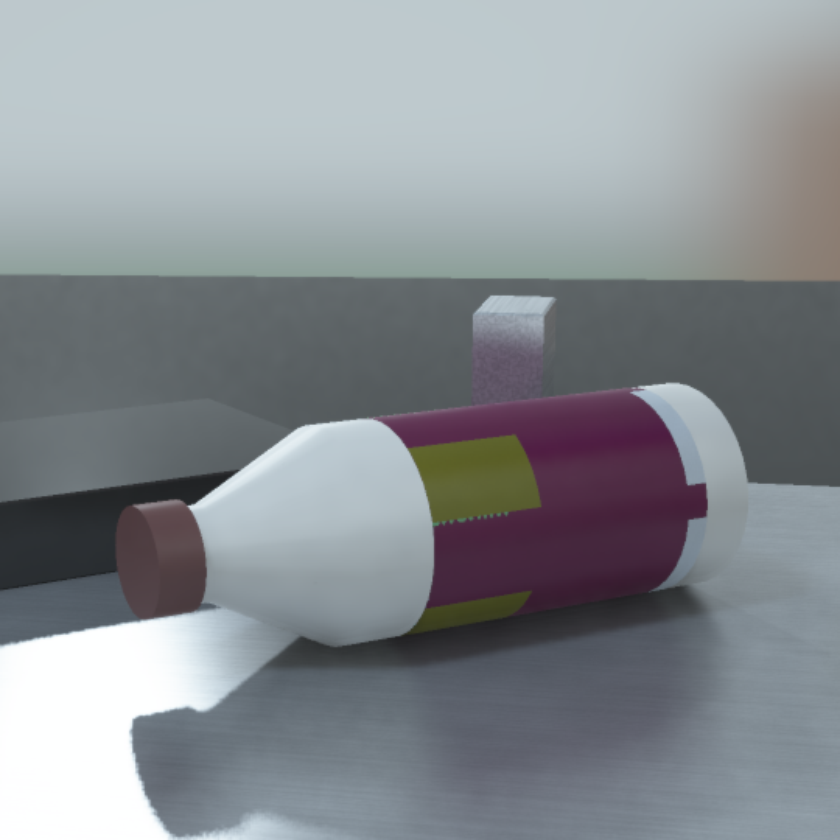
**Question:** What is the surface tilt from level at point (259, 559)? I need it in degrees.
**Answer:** 85

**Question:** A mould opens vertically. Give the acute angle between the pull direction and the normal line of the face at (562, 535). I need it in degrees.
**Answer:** 90

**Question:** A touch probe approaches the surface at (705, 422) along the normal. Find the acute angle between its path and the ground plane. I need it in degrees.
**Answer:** 51

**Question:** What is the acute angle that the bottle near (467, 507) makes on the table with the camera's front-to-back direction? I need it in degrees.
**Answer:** 59

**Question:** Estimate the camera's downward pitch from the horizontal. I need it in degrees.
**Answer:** 12

